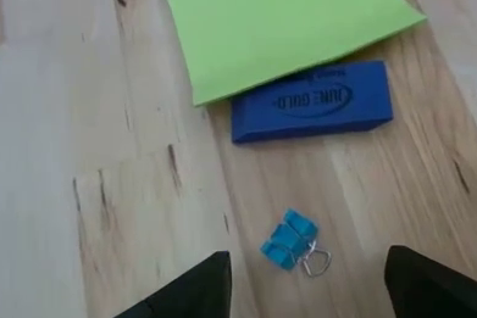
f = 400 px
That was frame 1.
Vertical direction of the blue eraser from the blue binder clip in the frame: up
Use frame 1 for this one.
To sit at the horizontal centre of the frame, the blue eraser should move left.
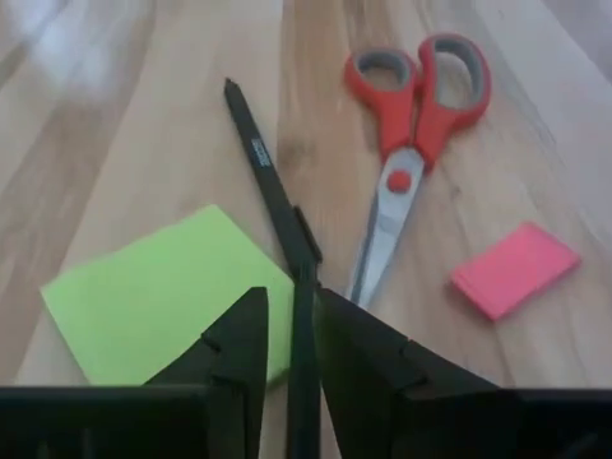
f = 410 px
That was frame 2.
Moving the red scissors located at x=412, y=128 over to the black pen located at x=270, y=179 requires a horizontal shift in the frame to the left.
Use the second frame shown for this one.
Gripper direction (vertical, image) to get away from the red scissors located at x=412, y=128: down.
